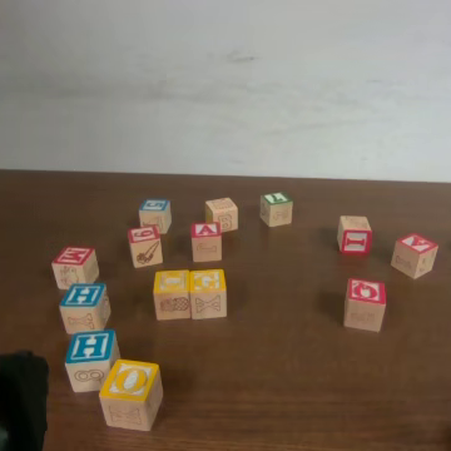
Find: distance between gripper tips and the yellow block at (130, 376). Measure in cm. around 19.4 cm
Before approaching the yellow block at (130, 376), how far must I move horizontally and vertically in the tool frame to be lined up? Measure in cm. 7.5 cm left, 13.1 cm down
